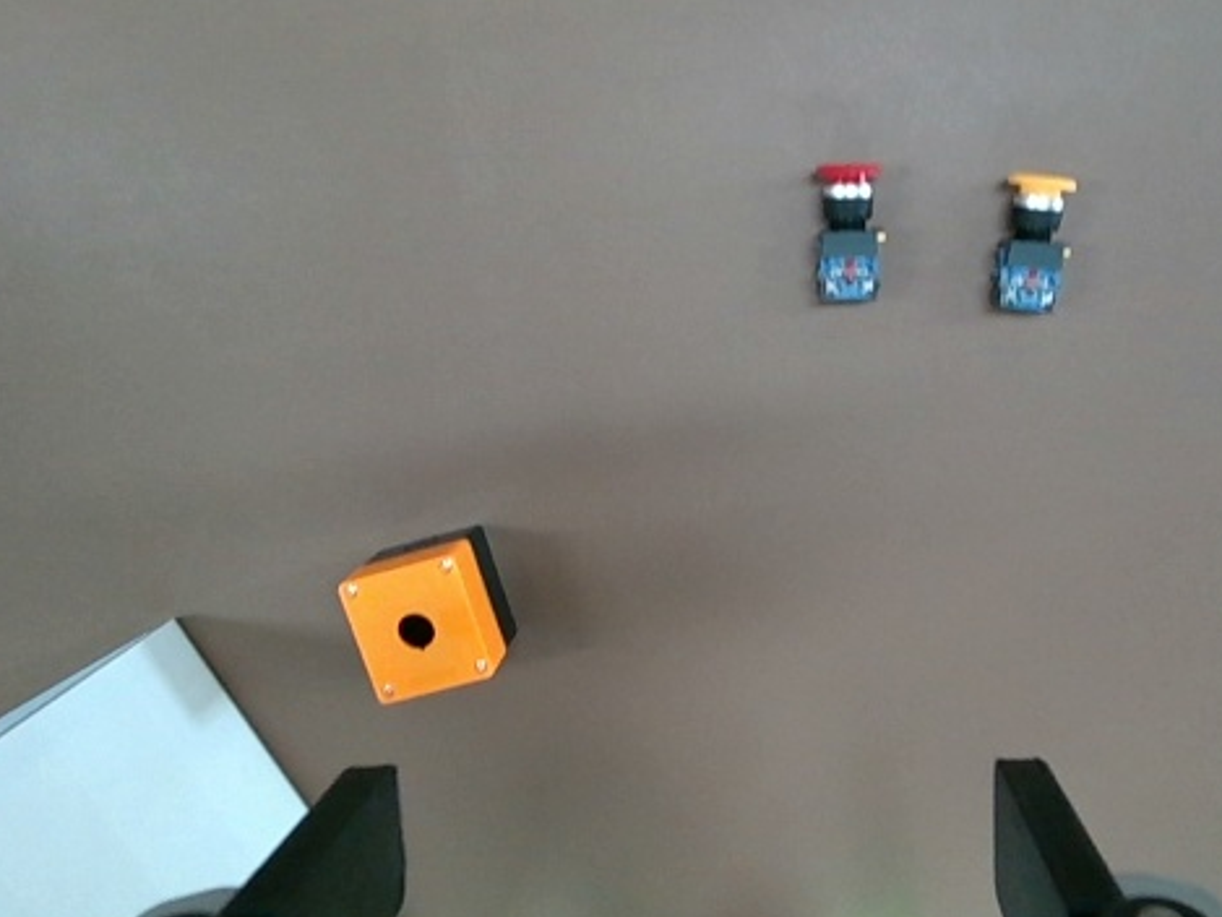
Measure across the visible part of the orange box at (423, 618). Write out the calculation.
True span ≈ 8.5 cm
Edge pixels: (357, 641), (500, 593)
Span in the image = √((500 - 357)² + (641 - 593)²) = 151 px
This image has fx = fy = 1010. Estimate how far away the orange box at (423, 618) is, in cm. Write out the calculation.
Depth = focal length × true span / span in the image = 1010 × 8.5 / 151 = 56.9 cm
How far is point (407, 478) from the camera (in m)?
0.630
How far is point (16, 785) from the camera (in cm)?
47.7
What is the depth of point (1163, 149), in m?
0.595
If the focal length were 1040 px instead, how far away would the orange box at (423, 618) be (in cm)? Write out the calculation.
Depth = focal length × true span / span in the image = 1040 × 8.5 / 151 = 58.5 cm
